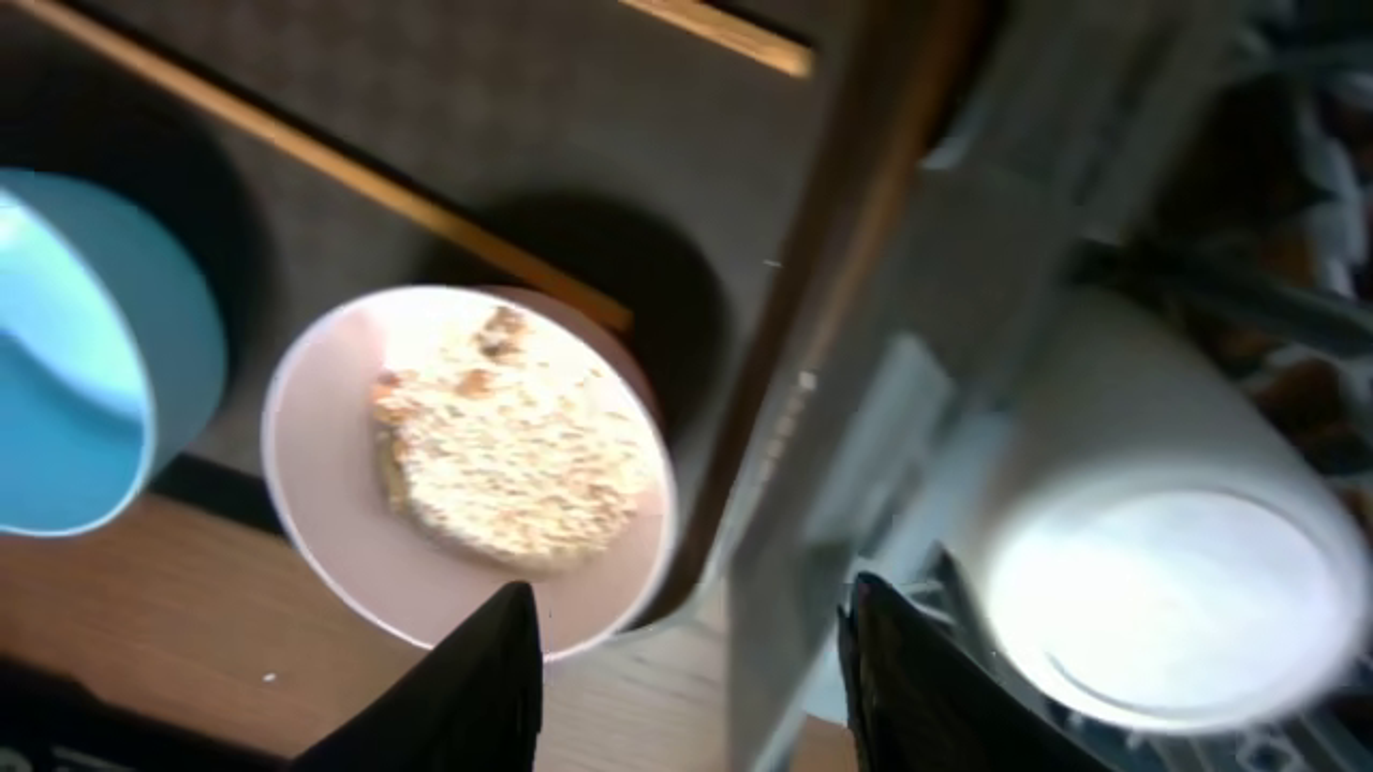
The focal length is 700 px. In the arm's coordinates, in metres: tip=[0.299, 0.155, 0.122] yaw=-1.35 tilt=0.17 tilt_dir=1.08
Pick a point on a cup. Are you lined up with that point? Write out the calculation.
Cup: at (1161, 580)
Where the gripper would land: (737, 361)
Offset right in the picture ≈ 0.081 m
Offset up in the picture ≈ -0.008 m
Picture right, in the arm's axes = (cos(yaw), sin(yaw)) = (cos(-1.35), sin(-1.35)) = (0.219, -0.976)
Picture up, in the arm's axes = (-sin(yaw), cos(yaw)) = (0.976, 0.219)
Move = offset right × picture right + offset up × picture up = 0.081 × (0.219, -0.976) + (-0.008) × (0.976, 0.219) = (0.010, -0.081) m
Target = tip + move = (0.299, 0.155) + (0.010, -0.081) = (0.309, 0.074) m
Distance to move = √(0.010² + (-0.081)²) = 0.082 m
Lined up (within 0.02 m)? 0.082 ≥ 0.02, so no
